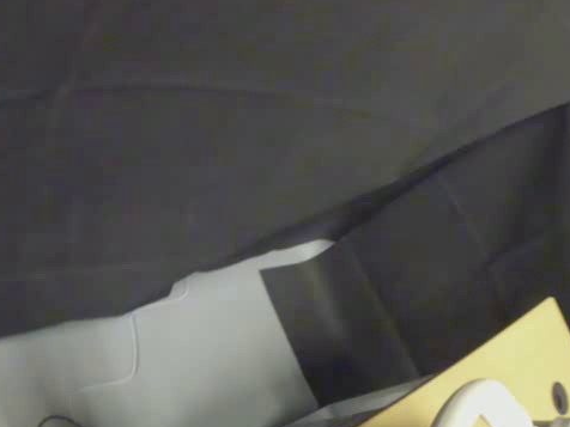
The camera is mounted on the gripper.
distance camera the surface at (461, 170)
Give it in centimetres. 102.4 centimetres or so.
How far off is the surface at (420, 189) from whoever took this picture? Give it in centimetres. Estimated at 112.6 centimetres.
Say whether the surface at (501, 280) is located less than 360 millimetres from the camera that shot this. nope
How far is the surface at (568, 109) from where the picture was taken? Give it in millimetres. 772 millimetres or so.
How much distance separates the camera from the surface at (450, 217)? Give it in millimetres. That's 1042 millimetres.
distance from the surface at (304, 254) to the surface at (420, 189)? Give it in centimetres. I'd say 56.4 centimetres.
